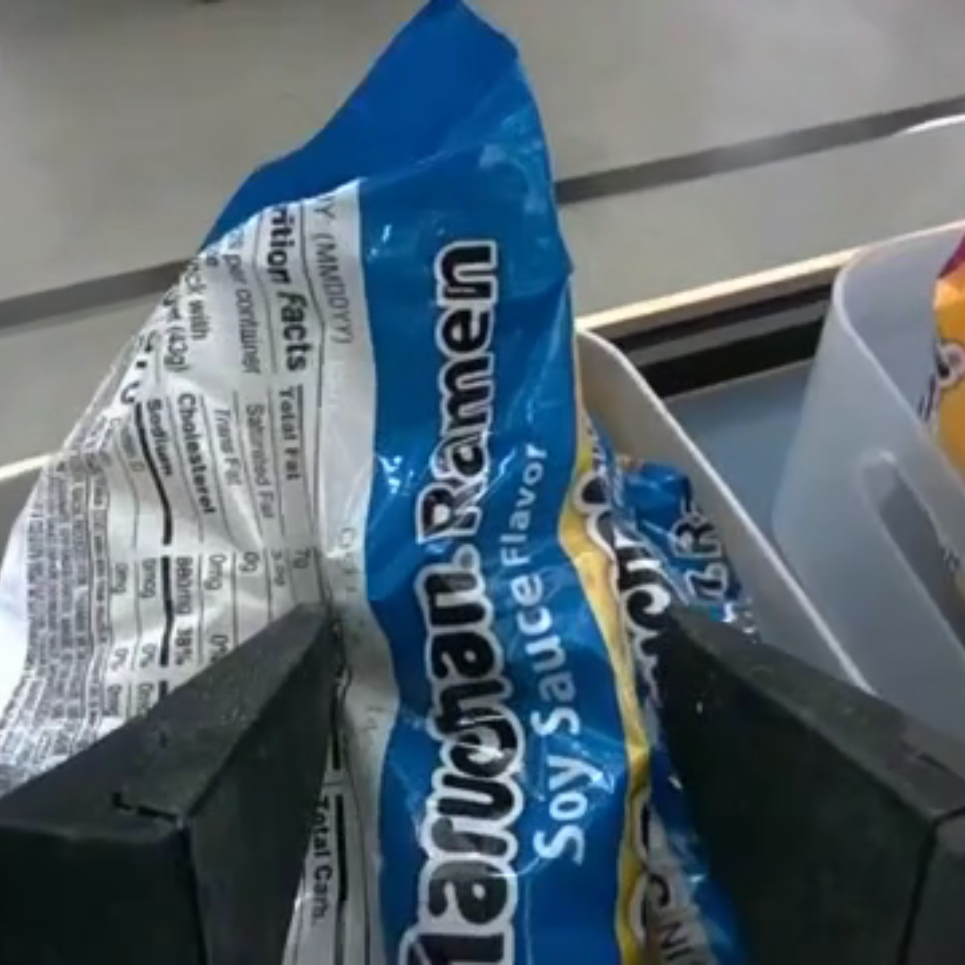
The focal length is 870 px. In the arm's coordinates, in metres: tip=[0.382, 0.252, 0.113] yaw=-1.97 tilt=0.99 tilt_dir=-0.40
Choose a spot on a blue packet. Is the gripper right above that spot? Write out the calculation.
Blue packet: pixel (438, 617)
Spot straight below the gripper: (498, 642)
Offset right in the image ≈ -0.008 m
Offset up in the image ≈ -0.002 m
Image right, in the arm's axes = (cos(yaw), sin(yaw)) = (cos(-1.97), sin(-1.97)) = (-0.389, -0.921)
Image up, in the arm's axes = (-sin(yaw), cos(yaw)) = (0.921, -0.389)
Move = offset right * image right + offset up * image up = -0.008 * (-0.389, -0.921) + (-0.002) * (0.921, -0.389) = (0.001, 0.008) m
Target = tip + move = (0.382, 0.252) + (0.001, 0.008) = (0.383, 0.260) m
Length of the move = sqrt(0.001^2 + 0.008^2) = 0.008 m
Lined up (within 0.02 m)? 0.008 < 0.02, so yes
